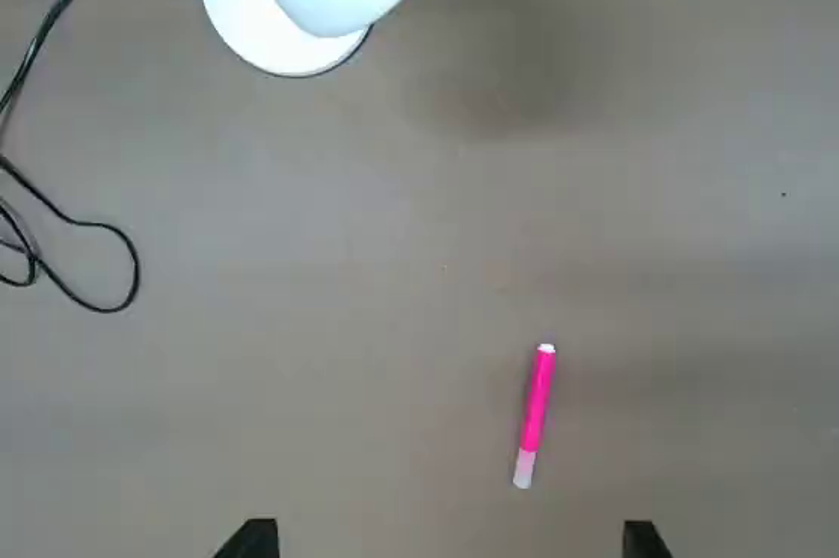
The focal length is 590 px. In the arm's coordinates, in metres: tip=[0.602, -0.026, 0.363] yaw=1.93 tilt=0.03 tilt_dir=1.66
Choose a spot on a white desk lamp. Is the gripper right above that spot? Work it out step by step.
White desk lamp: pixel (313, 15)
Where the gripper would land: (470, 342)
Offset right in the picture ≈ -0.058 m
Offset up in the picture ≈ 0.169 m
Picture right, in the arm's axes = (cos(yaw), sin(yaw)) = (cos(1.93), sin(1.93)) = (-0.352, 0.936)
Picture up, in the arm's axes = (-sin(yaw), cos(yaw)) = (-0.936, -0.352)
Move = offset right * picture right + offset up * picture up = -0.058 * (-0.352, 0.936) + 0.169 * (-0.936, -0.352) = (-0.138, -0.114) m
Target = tip + move = (0.602, -0.026) + (-0.138, -0.114) = (0.464, -0.140) m
Distance to move = sqrt((-0.138)^2 + (-0.114)^2) = 0.179 m
Lined up (within 0.02 m)? 0.179 >= 0.02, so no
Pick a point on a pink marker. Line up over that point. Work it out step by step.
Pink marker: pixel (545, 361)
Where the gripper would land: (470, 342)
Offset right in the picture ≈ 0.065 m
Offset up in the picture ≈ -0.016 m
Picture right, in the arm's axes = (cos(yaw), sin(yaw)) = (cos(1.93), sin(1.93)) = (-0.352, 0.936)
Picture up, in the arm's axes = (-sin(yaw), cos(yaw)) = (-0.936, -0.352)
Move = offset right * picture right + offset up * picture up = 0.065 * (-0.352, 0.936) + (-0.016) * (-0.936, -0.352) = (-0.008, 0.066) m
Target = tip + move = (0.602, -0.026) + (-0.008, 0.066) = (0.594, 0.040) m
Distance to move = sqrt((-0.008)^2 + 0.066^2) = 0.066 m
Lined up already (within 0.02 m)? 0.066 >= 0.02, so no
